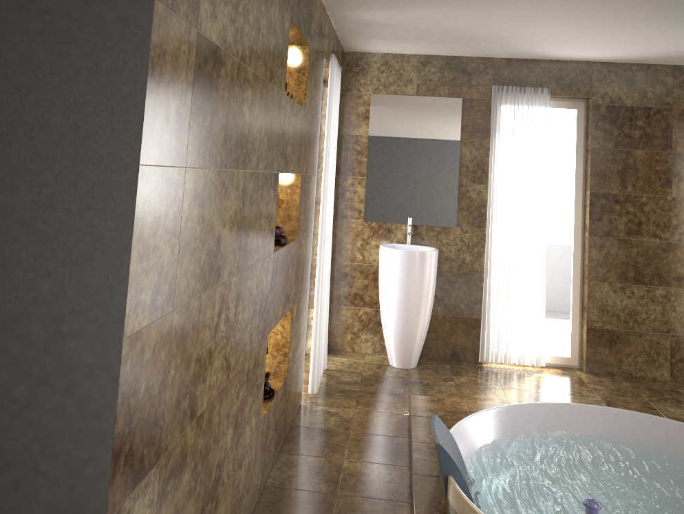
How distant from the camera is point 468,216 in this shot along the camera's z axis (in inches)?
195

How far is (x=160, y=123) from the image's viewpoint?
132 cm

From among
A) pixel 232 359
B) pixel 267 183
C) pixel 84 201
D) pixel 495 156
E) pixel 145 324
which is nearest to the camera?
pixel 84 201

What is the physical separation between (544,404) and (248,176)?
242 centimetres

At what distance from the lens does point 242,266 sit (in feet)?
7.19

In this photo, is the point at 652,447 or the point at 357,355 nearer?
the point at 652,447

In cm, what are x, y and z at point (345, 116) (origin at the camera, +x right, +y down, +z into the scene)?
(3, -117, 494)

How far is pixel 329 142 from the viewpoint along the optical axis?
4.03 meters

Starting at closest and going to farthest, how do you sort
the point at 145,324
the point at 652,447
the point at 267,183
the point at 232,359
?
the point at 145,324 → the point at 232,359 → the point at 267,183 → the point at 652,447

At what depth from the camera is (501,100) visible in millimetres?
4787

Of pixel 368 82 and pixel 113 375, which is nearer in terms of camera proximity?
pixel 113 375

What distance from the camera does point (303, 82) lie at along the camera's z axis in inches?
125

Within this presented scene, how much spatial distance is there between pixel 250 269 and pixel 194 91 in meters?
0.94

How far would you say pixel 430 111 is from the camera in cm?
486

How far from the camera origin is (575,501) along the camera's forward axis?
2.90 metres

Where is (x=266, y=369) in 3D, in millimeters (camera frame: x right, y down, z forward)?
(-402, 581, 3396)

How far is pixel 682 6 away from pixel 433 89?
206 centimetres

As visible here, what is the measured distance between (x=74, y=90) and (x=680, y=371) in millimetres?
5053

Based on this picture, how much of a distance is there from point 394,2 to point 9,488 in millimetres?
2993

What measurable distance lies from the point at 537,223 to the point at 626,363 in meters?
1.26

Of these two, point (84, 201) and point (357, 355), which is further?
point (357, 355)

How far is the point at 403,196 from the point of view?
16.3 ft

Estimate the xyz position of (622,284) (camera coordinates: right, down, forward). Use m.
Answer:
(2.23, 0.21, 4.90)
